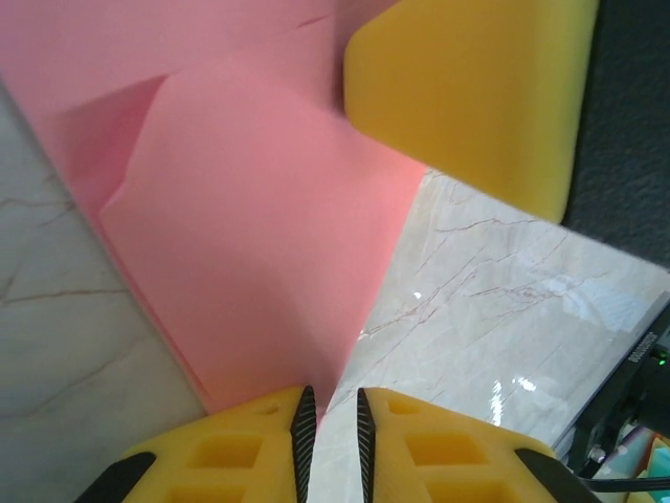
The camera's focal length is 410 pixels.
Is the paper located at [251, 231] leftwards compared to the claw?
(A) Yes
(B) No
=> A
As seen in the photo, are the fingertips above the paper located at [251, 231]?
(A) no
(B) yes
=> A
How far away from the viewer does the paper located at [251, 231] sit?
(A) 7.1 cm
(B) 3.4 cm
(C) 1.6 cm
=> A
